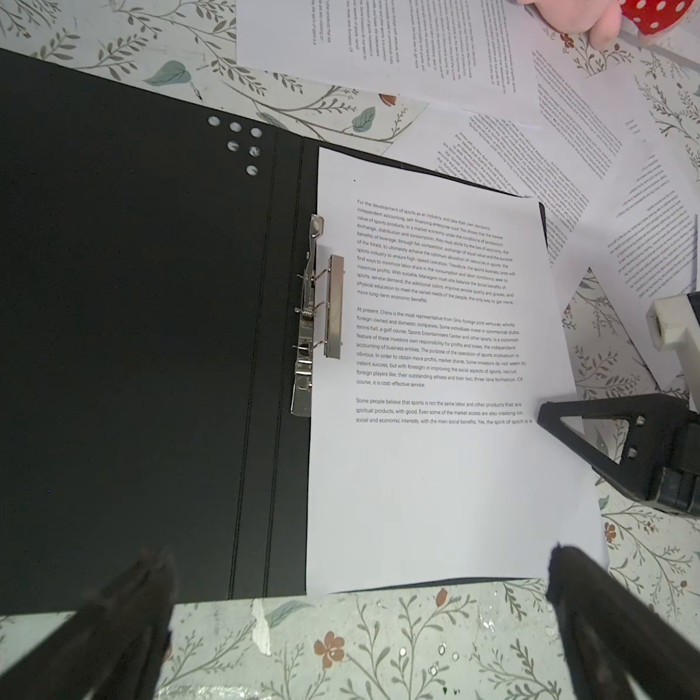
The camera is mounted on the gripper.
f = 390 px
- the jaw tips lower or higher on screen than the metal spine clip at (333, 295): lower
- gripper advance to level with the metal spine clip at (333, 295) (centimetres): 20.0
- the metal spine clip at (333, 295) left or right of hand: left
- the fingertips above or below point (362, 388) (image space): below
